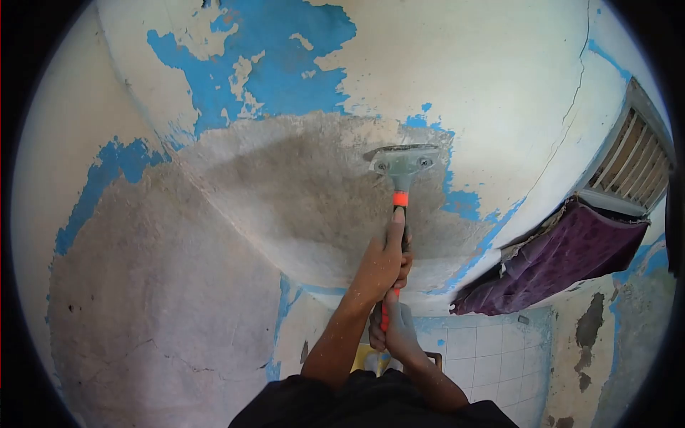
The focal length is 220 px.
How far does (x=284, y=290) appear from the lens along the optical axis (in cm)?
100.9

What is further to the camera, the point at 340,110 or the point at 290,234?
the point at 290,234

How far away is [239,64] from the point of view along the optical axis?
0.665 ft

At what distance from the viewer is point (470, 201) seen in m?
0.383

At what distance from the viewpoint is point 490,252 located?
0.550 m

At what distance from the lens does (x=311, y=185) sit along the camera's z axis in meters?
0.417

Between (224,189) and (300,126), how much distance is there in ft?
0.961

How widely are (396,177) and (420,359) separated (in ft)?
0.946

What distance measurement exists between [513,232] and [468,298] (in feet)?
1.458

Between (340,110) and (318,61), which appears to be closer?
(318,61)

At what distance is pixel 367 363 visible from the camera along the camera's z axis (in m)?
1.237

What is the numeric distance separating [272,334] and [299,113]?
0.930 metres

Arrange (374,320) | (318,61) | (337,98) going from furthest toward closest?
(374,320), (337,98), (318,61)

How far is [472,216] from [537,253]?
0.750 feet

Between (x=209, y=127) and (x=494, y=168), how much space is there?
1.615 ft

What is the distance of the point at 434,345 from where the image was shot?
1616 mm

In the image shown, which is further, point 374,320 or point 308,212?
point 308,212

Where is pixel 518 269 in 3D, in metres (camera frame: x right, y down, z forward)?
(0.454, 0.125, 0.442)

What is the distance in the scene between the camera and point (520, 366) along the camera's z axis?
4.370ft

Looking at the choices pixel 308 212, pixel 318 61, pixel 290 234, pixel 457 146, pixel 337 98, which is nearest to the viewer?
pixel 318 61

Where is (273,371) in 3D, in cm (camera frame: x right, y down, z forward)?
(-35.7, 72.1, 83.9)

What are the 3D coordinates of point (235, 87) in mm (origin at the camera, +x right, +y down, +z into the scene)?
(-156, -188, 234)

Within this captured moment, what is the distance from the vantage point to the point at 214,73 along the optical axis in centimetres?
21.0
